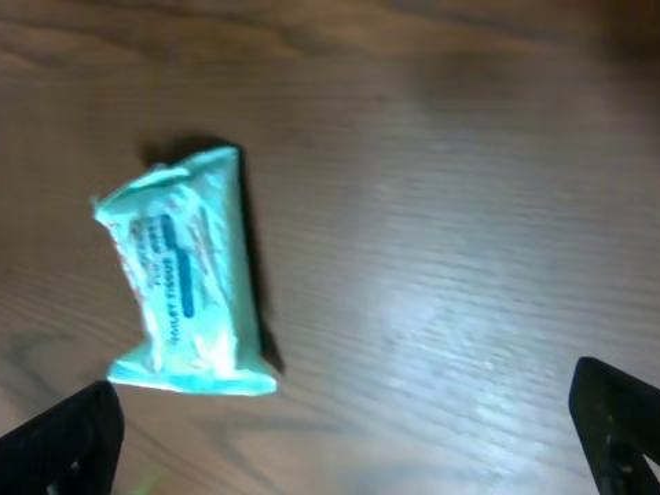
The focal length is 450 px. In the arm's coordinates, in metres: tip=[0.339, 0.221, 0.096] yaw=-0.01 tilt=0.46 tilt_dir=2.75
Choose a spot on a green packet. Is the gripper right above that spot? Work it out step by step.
Green packet: at (169, 215)
Going straight down, the gripper lands at: (441, 268)
Offset right in the image ≈ -0.117 m
Offset up in the image ≈ 0.019 m
Image right, in the arm's axes = (cos(yaw), sin(yaw)) = (cos(-0.01), sin(-0.01)) = (1.000, -0.010)
Image up, in the arm's axes = (-sin(yaw), cos(yaw)) = (0.010, 1.000)
Move = offset right * image right + offset up * image up = -0.117 * (1.000, -0.010) + 0.019 * (0.010, 1.000) = (-0.117, 0.020) m
Target = tip + move = (0.339, 0.221) + (-0.117, 0.020) = (0.222, 0.241) m
Distance to move = sqrt((-0.117)^2 + 0.020^2) = 0.119 m
Lined up (within 0.02 m)? 0.119 >= 0.02, so no
